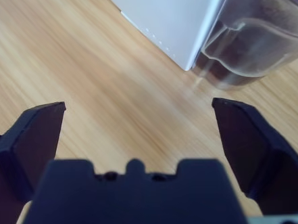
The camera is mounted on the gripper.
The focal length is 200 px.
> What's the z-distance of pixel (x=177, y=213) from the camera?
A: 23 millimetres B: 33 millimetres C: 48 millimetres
C
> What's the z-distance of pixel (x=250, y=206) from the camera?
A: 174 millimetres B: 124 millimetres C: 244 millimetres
C
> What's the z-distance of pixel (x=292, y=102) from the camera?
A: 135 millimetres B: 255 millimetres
B
